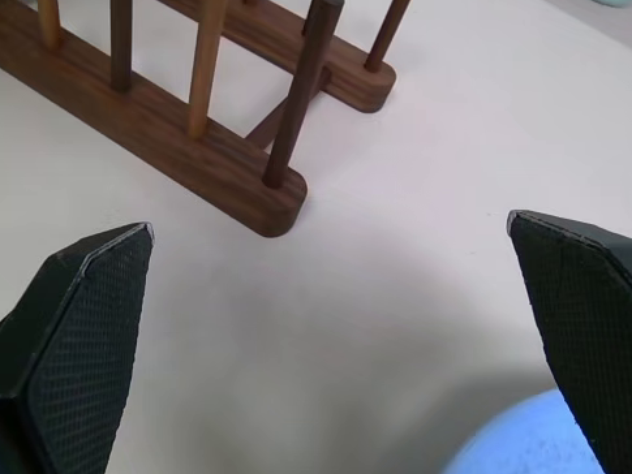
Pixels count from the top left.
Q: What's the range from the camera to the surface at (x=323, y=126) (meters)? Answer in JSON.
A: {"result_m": 0.235}
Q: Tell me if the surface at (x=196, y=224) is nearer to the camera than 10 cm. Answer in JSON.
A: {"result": false}
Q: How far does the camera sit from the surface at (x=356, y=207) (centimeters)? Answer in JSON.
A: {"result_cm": 20.9}
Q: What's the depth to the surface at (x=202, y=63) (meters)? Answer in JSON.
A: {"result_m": 0.166}
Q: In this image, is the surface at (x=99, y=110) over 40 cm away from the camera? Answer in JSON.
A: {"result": false}
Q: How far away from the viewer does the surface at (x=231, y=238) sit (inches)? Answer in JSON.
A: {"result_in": 7.3}
